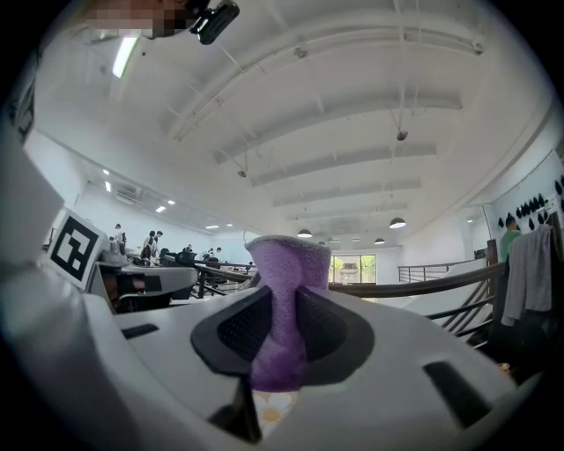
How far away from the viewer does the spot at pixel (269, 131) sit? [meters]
About 2.536 meters from the camera.
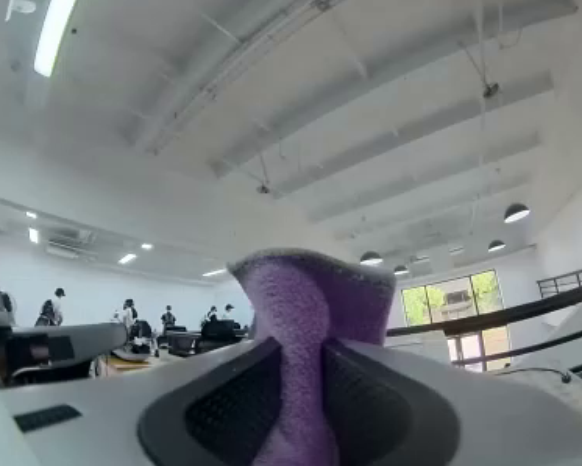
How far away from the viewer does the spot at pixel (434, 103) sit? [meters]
About 2.847 meters from the camera.
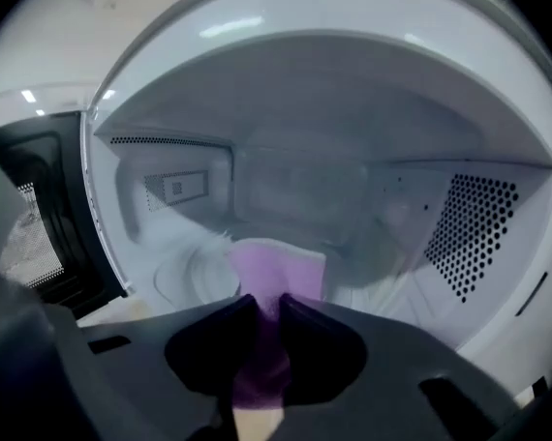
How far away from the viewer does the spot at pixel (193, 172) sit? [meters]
About 0.249 meters from the camera.
